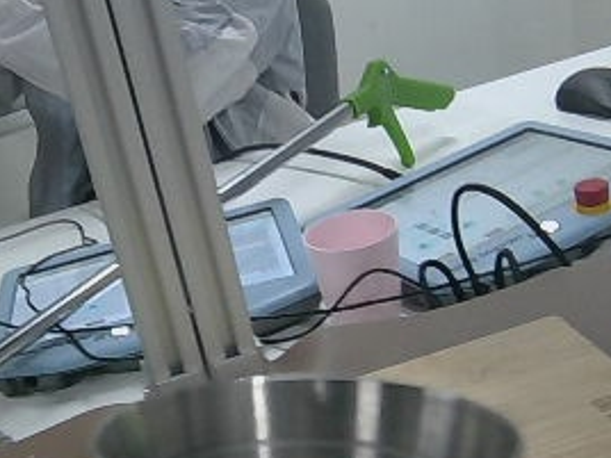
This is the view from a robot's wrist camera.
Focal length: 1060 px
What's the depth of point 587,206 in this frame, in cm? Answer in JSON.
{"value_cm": 91.0}
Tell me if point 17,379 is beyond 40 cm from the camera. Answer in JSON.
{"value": true}
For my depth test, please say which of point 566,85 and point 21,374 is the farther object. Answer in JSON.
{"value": "point 566,85"}
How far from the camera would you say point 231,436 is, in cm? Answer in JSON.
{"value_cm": 14.8}
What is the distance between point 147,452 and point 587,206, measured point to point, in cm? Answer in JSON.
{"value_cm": 81.4}
